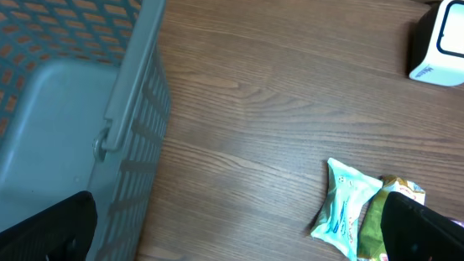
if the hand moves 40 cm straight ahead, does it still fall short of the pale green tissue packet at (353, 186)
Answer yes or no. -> No.
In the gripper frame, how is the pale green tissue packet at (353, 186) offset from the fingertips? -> 17.8 cm right, 20.8 cm down, 24.4 cm forward.
